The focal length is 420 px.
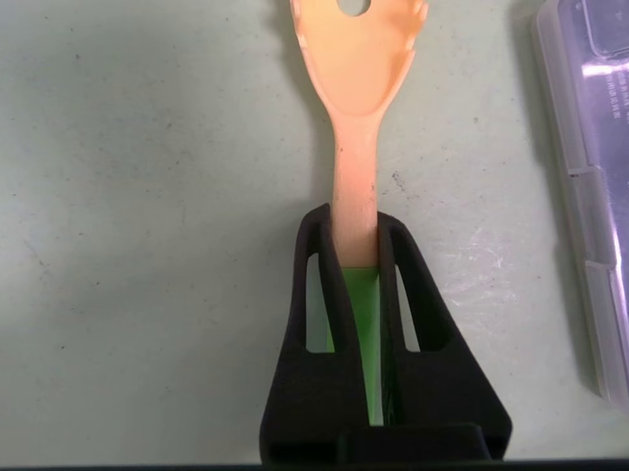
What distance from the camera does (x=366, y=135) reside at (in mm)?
116

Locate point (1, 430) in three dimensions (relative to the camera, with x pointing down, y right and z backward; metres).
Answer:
(0.062, -0.099, -0.134)

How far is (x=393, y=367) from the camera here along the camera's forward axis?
83mm

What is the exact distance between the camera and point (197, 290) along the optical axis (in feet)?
0.431

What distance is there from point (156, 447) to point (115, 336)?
0.125ft

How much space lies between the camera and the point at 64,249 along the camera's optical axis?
0.130 metres

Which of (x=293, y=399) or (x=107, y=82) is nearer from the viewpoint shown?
(x=293, y=399)

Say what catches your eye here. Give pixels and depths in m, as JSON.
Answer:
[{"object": "spatula", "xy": [356, 130], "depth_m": 0.116}]

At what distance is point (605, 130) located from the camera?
113 mm

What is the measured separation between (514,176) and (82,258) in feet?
0.444

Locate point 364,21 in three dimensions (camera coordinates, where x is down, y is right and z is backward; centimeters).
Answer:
(-5.8, 1.4, -11.4)

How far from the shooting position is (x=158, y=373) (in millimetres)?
133

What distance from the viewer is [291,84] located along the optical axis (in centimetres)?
12.7

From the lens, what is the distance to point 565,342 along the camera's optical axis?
13.2 centimetres

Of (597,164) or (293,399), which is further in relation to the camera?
(597,164)

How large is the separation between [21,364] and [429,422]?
128 mm

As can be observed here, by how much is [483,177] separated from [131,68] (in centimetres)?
11.1
